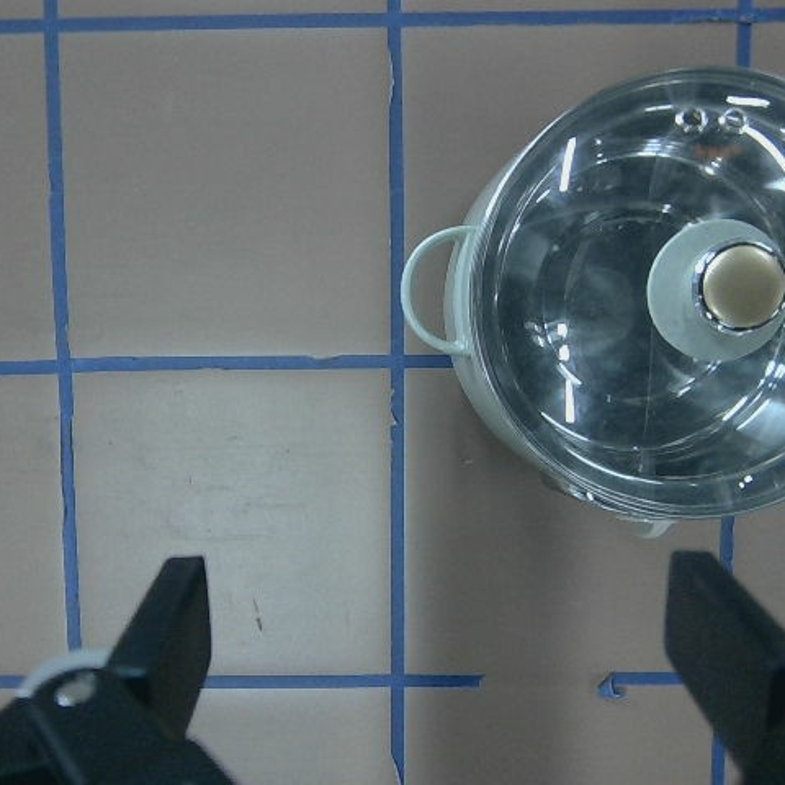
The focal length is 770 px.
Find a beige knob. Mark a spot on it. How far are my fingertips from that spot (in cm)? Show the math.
Where the fingertips would meet: at (436, 575), depth ≈ 15.9 cm
Beige knob: at (744, 278), depth ≈ 34.0 cm
Forward = object depth − fingertip depth = 34.0 − 15.9 = 18.1 cm
Right of the fingertips ≈ 15.0 cm
Down from the fingertips ≈ -8.8 cm
Distance = √(forward² + right² + down²) = √(18.1² + 15.0² + (-8.8)²) = 25.1 cm
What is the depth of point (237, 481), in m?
0.54
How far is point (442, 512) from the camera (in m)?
0.54
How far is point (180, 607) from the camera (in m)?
0.12
